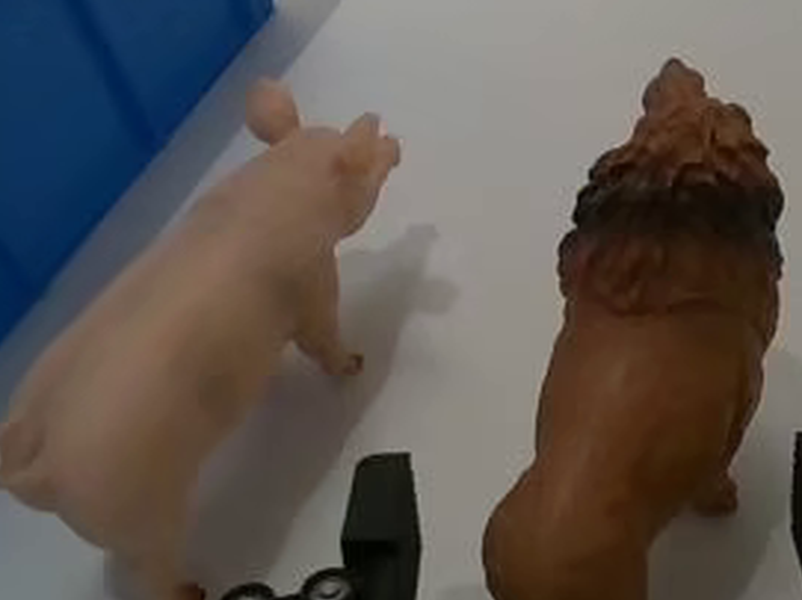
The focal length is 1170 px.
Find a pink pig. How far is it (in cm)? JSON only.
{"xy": [190, 365], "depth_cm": 17.9}
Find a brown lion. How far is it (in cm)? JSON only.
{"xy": [655, 332], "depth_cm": 16.8}
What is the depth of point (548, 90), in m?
0.28
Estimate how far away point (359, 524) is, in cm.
15.3
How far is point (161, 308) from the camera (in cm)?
18.1
